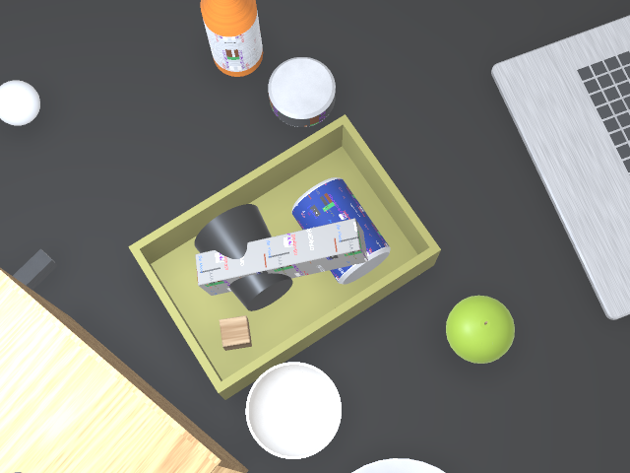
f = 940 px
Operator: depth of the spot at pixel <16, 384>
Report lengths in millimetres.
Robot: 829 millimetres.
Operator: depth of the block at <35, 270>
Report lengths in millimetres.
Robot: 1129 millimetres.
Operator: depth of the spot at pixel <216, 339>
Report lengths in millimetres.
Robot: 1129 millimetres.
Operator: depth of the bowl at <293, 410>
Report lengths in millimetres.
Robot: 1104 millimetres.
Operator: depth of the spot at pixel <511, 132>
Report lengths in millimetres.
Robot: 1198 millimetres.
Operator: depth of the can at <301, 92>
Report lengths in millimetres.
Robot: 1178 millimetres.
